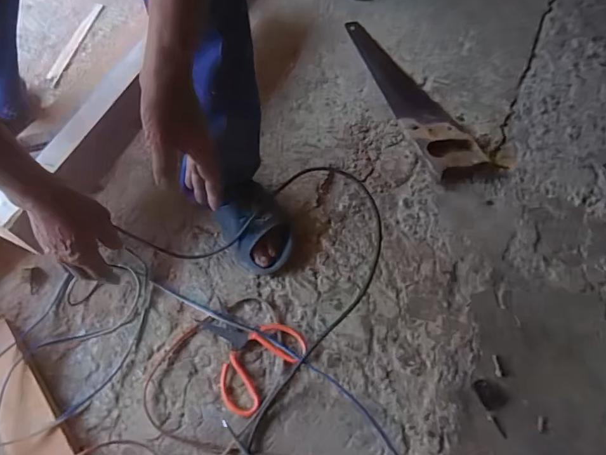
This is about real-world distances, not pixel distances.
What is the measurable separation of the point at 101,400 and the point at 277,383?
0.289m

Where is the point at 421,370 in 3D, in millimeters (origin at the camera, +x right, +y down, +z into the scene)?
(178, 222, 704)

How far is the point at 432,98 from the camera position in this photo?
0.981 meters

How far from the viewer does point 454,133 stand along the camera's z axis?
916mm

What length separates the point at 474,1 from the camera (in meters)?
1.135

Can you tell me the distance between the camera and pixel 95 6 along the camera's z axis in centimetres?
112.8

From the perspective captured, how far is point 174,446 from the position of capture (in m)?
0.642

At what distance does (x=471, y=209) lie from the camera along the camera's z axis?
853 millimetres

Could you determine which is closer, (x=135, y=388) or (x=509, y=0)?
(x=135, y=388)

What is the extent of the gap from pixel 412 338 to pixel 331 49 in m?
0.716

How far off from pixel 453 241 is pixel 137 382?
0.604m

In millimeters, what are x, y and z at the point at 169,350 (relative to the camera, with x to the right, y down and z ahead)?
(-230, 209, 710)

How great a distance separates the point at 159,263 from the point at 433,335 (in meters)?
0.501

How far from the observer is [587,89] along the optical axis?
97.8 cm

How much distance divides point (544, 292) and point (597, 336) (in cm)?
9.4

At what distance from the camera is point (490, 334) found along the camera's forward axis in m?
0.735

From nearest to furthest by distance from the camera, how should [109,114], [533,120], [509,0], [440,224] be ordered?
[109,114], [440,224], [533,120], [509,0]

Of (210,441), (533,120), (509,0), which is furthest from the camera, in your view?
(509,0)

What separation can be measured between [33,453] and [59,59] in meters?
0.925

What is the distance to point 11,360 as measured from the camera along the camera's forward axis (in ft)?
2.151

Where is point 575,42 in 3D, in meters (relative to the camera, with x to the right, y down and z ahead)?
(0.622, -0.433, 1.070)

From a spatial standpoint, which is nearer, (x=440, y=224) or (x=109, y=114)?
(x=109, y=114)
